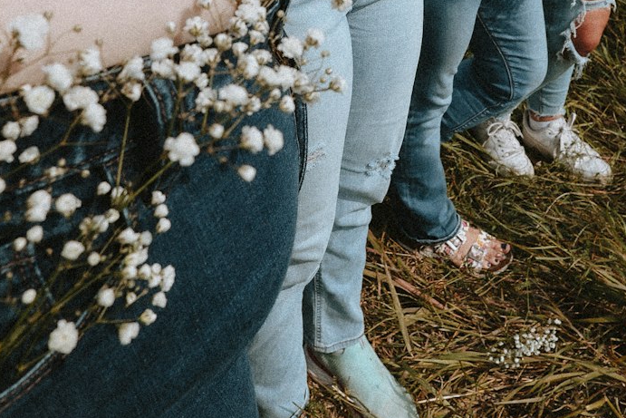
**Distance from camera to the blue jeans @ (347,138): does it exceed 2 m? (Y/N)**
N

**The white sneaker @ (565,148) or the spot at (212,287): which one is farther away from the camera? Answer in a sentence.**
Between the spot at (212,287) and the white sneaker @ (565,148), the one that lies farther from the camera is the white sneaker @ (565,148).

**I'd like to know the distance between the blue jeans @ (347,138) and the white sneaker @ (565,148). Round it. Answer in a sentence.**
The straight-line distance between the blue jeans @ (347,138) and the white sneaker @ (565,148) is 1.0 m.

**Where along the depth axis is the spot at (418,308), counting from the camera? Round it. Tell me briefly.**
The spot at (418,308) is at a depth of 1.8 m.

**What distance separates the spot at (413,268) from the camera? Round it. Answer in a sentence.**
The spot at (413,268) has a depth from the camera of 1.9 m.

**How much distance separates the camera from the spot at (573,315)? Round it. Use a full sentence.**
The distance between the camera and the spot at (573,315) comes out to 1.8 m.

